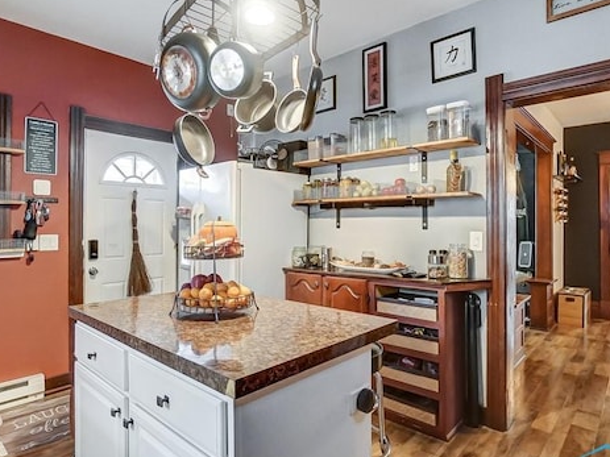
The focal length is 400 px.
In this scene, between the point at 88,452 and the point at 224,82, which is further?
the point at 88,452

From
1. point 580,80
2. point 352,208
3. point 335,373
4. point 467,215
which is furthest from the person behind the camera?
point 352,208

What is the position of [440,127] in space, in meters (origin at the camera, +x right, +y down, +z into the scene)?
(0.88, -0.66, 2.61)

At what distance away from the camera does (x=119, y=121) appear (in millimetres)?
3396

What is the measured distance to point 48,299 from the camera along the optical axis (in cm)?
302

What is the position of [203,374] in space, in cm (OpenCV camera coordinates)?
(-26, 37, 101)

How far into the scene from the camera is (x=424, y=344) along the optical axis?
2.44 meters

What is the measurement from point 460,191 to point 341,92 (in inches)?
56.3

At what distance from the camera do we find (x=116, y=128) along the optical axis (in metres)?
3.38

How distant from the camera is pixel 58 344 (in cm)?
307

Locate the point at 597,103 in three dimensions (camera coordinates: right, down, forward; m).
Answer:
(3.27, -1.40, 4.51)

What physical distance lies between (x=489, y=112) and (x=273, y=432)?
7.60 ft

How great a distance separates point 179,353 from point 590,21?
2.65m

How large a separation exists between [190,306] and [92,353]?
45cm

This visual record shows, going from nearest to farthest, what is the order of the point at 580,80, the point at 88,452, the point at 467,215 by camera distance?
1. the point at 88,452
2. the point at 580,80
3. the point at 467,215

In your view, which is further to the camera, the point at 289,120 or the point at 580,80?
the point at 580,80

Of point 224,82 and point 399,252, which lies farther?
point 399,252

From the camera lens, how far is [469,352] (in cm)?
258

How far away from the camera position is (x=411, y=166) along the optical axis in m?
2.95

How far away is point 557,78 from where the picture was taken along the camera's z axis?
2.29 m

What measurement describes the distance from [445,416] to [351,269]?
1.12 metres

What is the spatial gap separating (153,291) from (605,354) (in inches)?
171

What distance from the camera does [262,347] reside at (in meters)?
1.20
